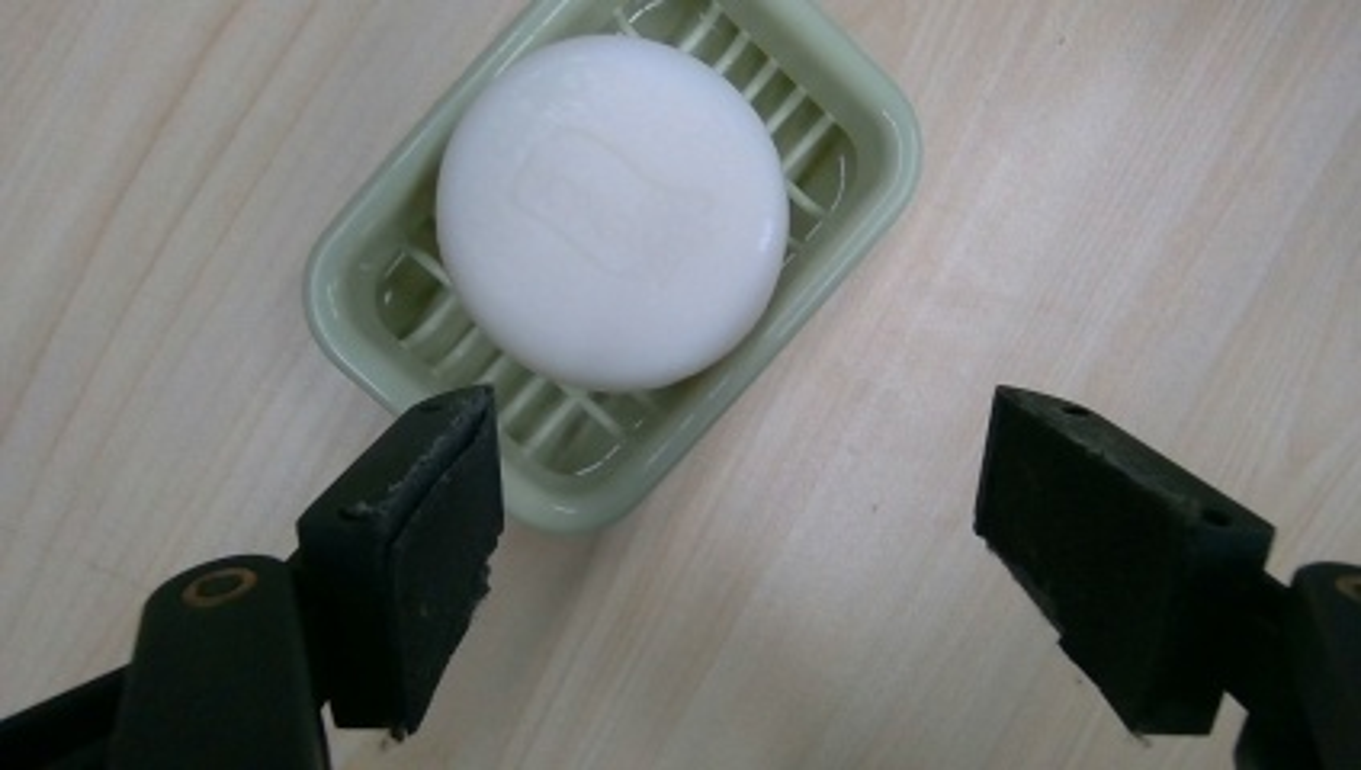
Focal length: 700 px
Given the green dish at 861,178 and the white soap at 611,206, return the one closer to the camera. The white soap.
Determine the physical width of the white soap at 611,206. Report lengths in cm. 6.4 cm.
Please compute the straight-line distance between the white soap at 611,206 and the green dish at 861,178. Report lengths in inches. 2.5 in.
